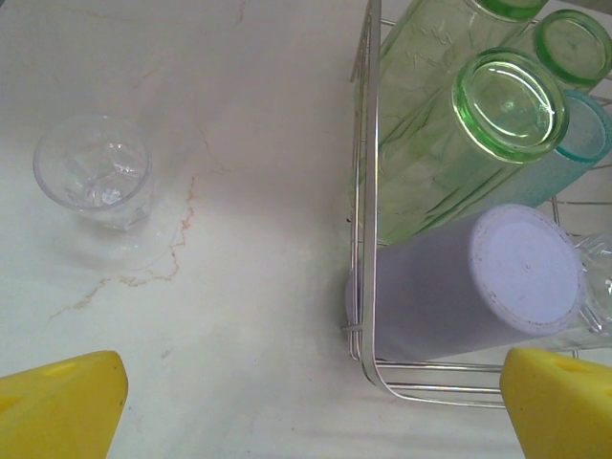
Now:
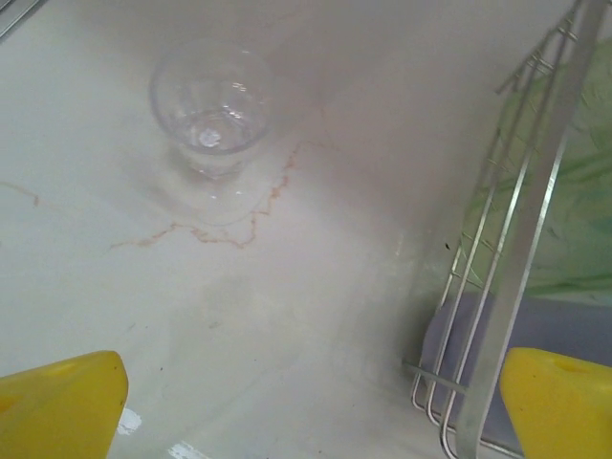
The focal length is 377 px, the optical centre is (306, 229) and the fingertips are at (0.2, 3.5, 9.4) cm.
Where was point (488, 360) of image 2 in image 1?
[369, 294]
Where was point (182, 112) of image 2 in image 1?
[78, 182]
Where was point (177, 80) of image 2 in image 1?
[59, 157]
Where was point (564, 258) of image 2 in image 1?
[417, 197]
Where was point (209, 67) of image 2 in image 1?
[85, 138]
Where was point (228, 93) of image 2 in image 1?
[113, 153]
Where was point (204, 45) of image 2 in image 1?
[70, 123]
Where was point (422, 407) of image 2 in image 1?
[357, 357]
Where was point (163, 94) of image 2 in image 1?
[49, 173]
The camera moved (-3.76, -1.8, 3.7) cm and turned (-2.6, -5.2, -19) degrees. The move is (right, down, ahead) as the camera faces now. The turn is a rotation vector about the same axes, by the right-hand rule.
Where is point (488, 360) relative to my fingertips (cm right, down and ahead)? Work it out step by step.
Match in image 1: (369, 294)
Lens distortion: small
Without the rotation = (369, 294) rotated by (2.6, 5.2, 19) degrees = (381, 300)
Shift in x = 381 - 488 = -107 px
Pixels from centre = 381 - 306 = 75 px
Depth = (focal length × move right - pixels from centre × move ahead) / shift = (377 × (-3.76) - 75 × 3.7) / (-107) = (-1417.52 - 277.5) / (-107) = -1695.02 / (-107) = 15.8 cm
Right of the camera = (x - centre x) × depth / focal length = (488 - 306) × 15.8 / 377 = 7.6 cm
Down from the camera = (y - centre y) × depth / focal length = (360 - 229) × 15.8 / 377 = 5.5 cm
Offset = (right, down, depth) - fingertips = (7.6, 5.5, 15.8) - (0.2, 3.5, 9.4) = (7.4, 2.0, 6.4) cm
Is that point where the fingertips would close? no
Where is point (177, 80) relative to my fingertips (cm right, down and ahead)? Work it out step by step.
Match in image 1: (59, 157)
Lens distortion: small
Without the rotation = (59, 157) rotated by (2.6, 5.2, 19) degrees = (139, 75)
Shift in x = 139 - 177 = -38 px
Pixels from centre = 139 - 306 = -167 px
Depth = (focal length × move right - pixels from centre × move ahead) / shift = (377 × (-3.76) - (-167) × 3.7) / (-38) = (-1417.52 - (-617.9)) / (-38) = -799.62 / (-38) = 21.0 cm
Right of the camera = (x - centre x) × depth / focal length = (177 - 306) × 21.0 / 377 = -7.2 cm
Down from the camera = (y - centre y) × depth / focal length = (80 - 229) × 21.0 / 377 = -8.3 cm
Offset = (right, down, depth) - fingertips = (-7.2, -8.3, 21.0) - (0.2, 3.5, 9.4) = (-7.4, -11.8, 11.6) cm
Is that point where the fingertips would close? no
